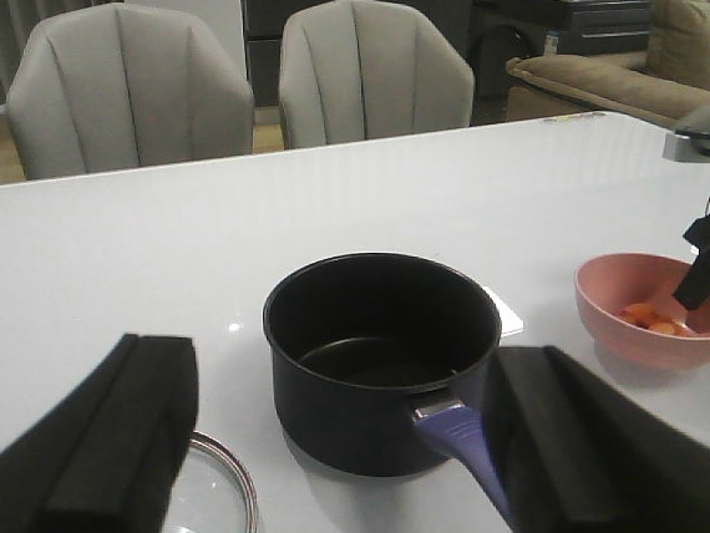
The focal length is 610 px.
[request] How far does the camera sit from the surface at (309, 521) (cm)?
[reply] 39.7 cm
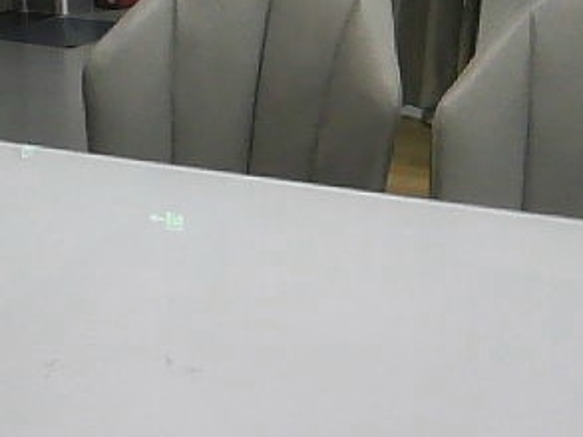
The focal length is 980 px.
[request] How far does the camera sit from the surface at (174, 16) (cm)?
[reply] 149.0 cm
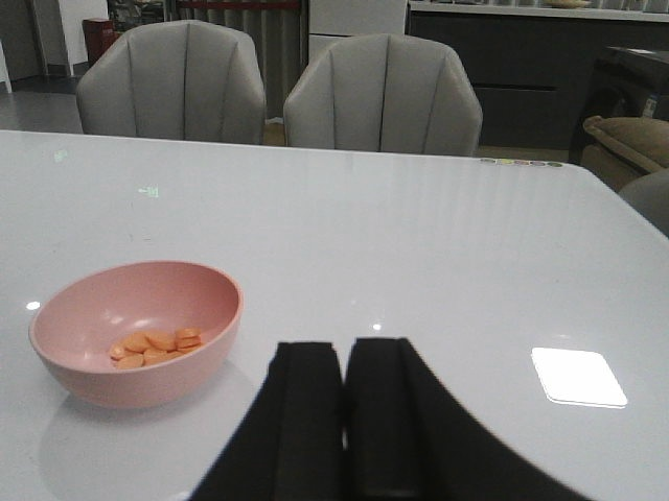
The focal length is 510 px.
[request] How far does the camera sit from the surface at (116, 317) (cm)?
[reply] 39.7 cm
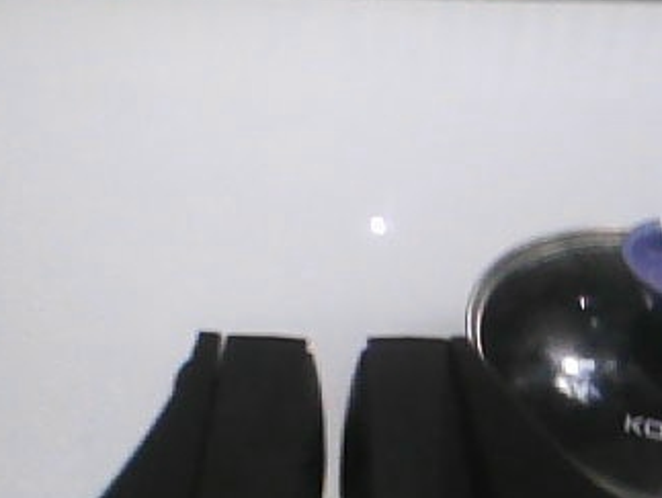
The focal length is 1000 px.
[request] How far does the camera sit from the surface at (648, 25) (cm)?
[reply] 89.9 cm
